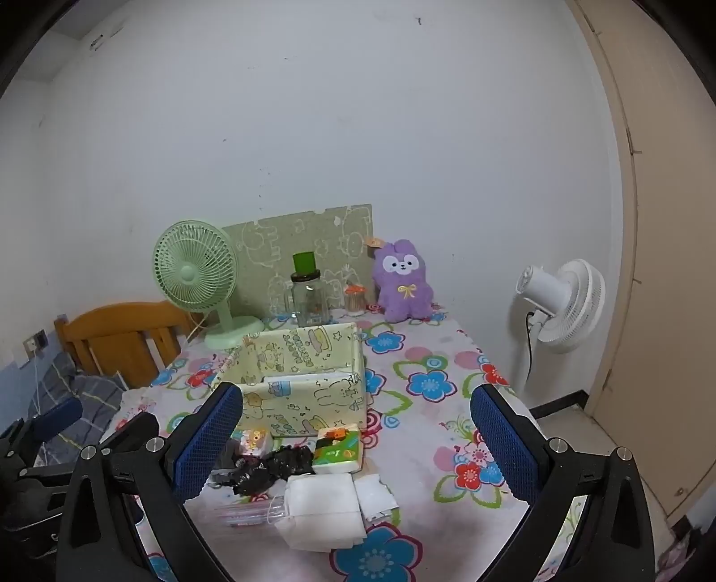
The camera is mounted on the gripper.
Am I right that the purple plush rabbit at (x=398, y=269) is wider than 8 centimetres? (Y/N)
Y.
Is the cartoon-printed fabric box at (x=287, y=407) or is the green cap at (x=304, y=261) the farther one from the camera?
The green cap.
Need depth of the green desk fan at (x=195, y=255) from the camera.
Around 49.8 centimetres.
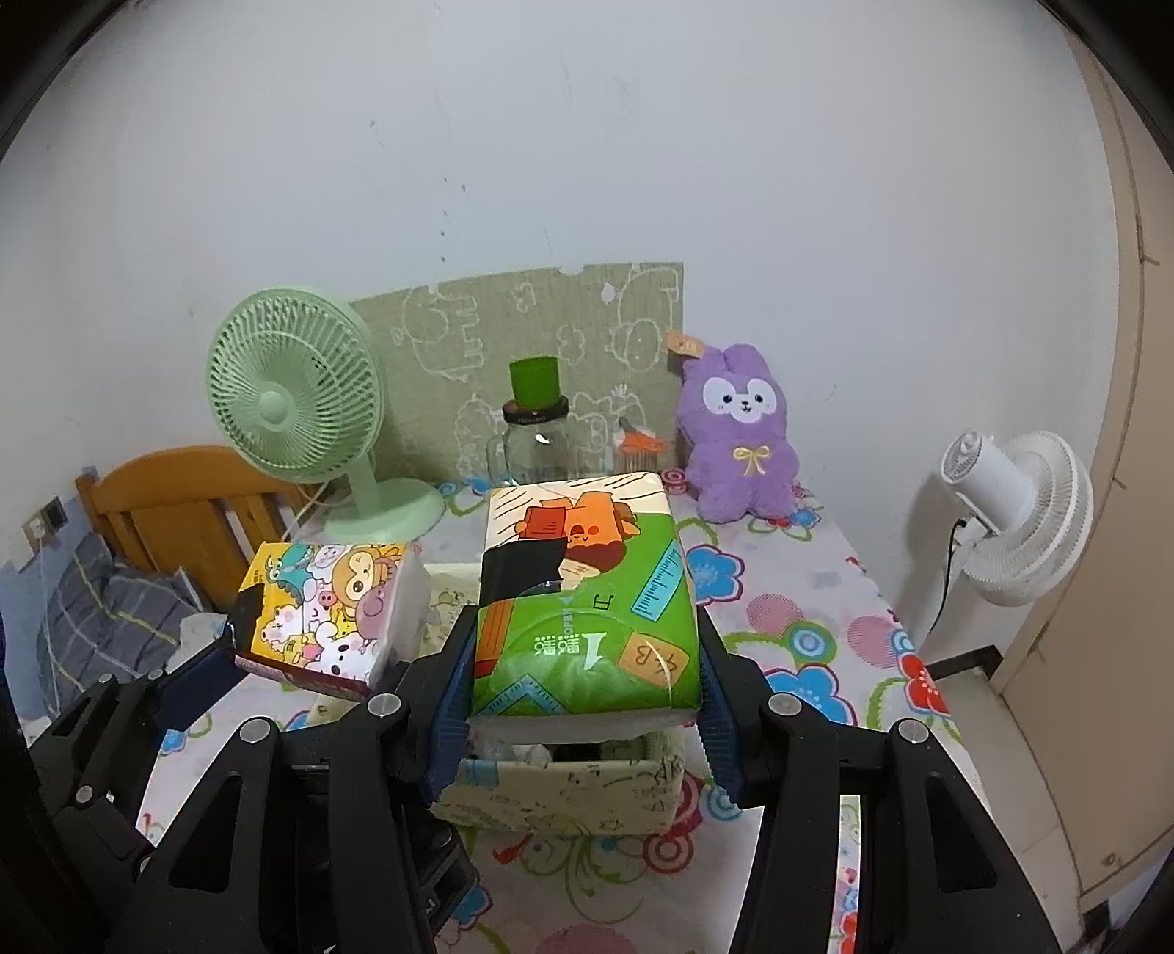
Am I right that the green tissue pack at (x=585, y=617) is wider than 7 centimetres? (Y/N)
N.
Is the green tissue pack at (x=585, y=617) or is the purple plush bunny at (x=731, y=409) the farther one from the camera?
The purple plush bunny.
